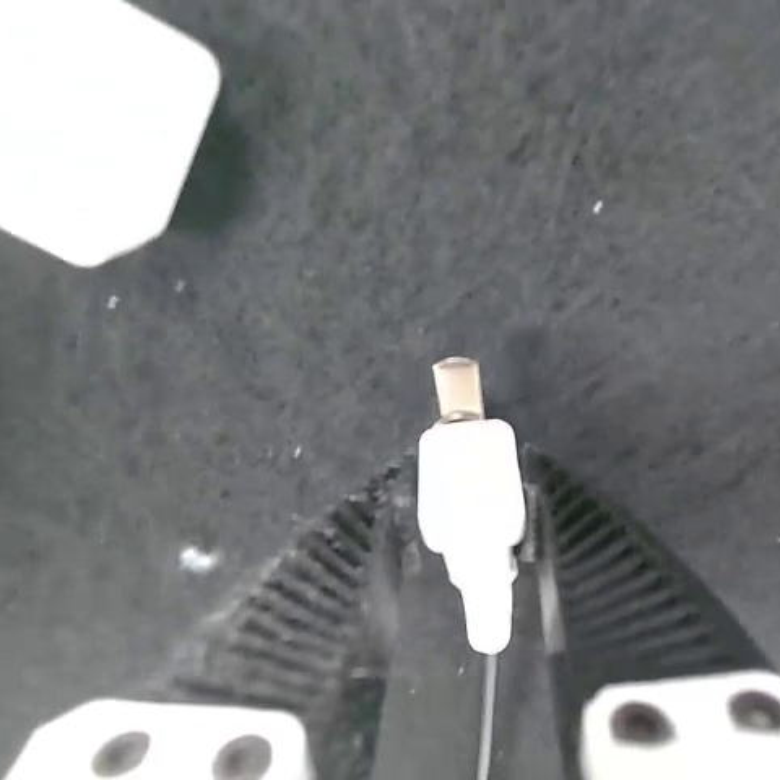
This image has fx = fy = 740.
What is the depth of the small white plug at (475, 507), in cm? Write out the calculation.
Actual size ~ 1.6 cm
Edge pixels: (416, 507), (525, 507)
Size in pixels = 525 - 416 = 109 px
Distance = focal length * actual size / size in pixels = 740 * 1.6 / 109 = 10.9 cm
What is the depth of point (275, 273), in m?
0.116
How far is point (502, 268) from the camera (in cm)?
11.5
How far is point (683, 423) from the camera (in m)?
0.127
